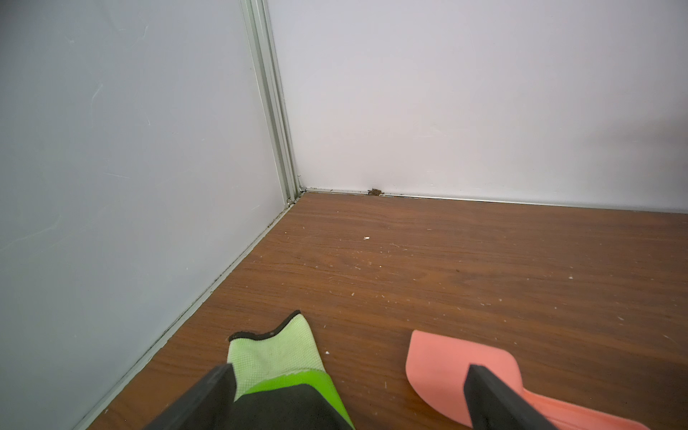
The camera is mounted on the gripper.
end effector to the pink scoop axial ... 58 millimetres
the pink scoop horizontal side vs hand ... Right
